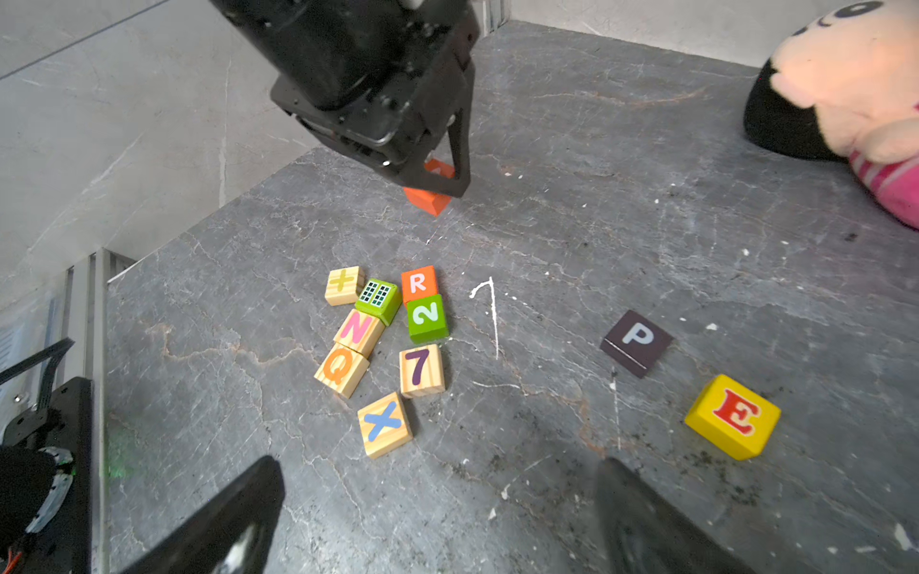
Prompt: Is the block near <732, 415> less than 30 cm away from the gripper tips or not?
(A) Yes
(B) No
Response: (A)

Prompt: Find: distance between gripper tips and the green cube near <429, 329>.
(A) 7 cm
(B) 31 cm
(C) 15 cm
Response: (C)

